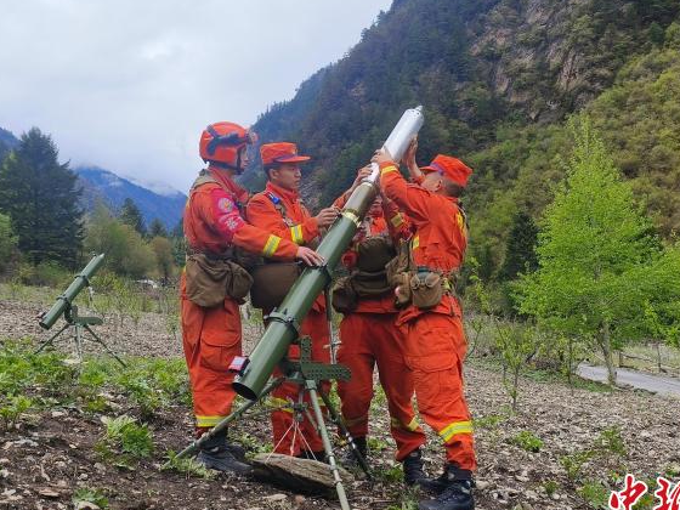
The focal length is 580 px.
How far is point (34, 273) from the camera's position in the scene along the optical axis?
46.9 metres

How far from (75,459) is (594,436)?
6.97 metres

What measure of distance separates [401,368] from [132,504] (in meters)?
2.38

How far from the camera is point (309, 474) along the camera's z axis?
398 cm

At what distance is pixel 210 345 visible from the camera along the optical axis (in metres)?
4.75

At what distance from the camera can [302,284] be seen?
4.21 meters

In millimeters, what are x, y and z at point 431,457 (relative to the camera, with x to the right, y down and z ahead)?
(982, 2165, 6210)

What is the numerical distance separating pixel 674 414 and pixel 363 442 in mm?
9321

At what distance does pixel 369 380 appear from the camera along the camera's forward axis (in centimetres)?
500

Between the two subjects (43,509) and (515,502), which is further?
(515,502)

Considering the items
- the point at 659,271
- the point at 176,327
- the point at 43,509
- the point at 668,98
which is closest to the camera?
the point at 43,509

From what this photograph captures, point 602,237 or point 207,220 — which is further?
point 602,237

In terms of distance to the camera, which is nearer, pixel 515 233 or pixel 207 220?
pixel 207 220

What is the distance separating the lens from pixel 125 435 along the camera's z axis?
4531 millimetres

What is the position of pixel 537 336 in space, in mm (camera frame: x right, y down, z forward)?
(5490, 2277, 16071)

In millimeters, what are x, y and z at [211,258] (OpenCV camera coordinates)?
(-1095, 25, 4921)

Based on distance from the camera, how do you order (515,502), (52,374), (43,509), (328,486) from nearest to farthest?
(43,509) → (328,486) → (515,502) → (52,374)

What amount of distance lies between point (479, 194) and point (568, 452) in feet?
224

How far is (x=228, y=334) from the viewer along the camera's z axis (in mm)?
4812

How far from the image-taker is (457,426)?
4189 mm

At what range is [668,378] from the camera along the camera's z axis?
949 inches

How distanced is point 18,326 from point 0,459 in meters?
14.4

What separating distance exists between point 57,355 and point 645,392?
16.9 meters
